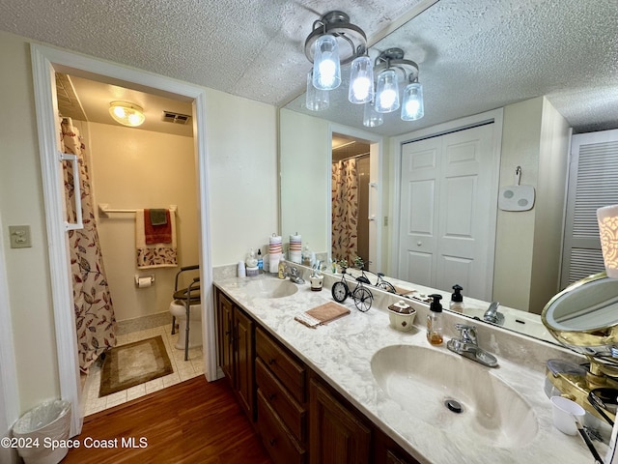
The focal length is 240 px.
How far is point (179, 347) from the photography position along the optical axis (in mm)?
2301

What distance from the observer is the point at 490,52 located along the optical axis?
3.14 ft

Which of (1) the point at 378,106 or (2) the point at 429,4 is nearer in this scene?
(2) the point at 429,4

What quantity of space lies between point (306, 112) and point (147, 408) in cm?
236

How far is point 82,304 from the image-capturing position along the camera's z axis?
1968mm

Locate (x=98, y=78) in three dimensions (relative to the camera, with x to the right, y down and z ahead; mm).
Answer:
(-1251, -912, 1435)

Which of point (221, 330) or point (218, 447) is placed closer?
point (218, 447)

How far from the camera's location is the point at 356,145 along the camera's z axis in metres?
1.53

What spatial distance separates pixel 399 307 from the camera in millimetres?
1059

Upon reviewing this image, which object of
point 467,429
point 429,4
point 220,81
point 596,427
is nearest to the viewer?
point 596,427

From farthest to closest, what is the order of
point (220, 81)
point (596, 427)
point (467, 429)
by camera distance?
point (220, 81) → point (467, 429) → point (596, 427)

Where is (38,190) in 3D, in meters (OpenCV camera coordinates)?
(-1.44, -0.22, 1.28)

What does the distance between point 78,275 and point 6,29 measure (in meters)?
1.57

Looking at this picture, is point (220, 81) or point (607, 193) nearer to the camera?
point (607, 193)

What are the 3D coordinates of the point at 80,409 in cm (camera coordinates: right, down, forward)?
(-141, 109, 148)

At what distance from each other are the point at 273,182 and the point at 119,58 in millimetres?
1188

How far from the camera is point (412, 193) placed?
1.21m

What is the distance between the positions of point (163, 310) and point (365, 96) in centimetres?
300

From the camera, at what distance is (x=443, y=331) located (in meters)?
0.99

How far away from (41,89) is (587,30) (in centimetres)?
231

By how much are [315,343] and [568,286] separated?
83cm

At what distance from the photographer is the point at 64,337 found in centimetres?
137

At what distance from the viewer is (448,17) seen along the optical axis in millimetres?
970
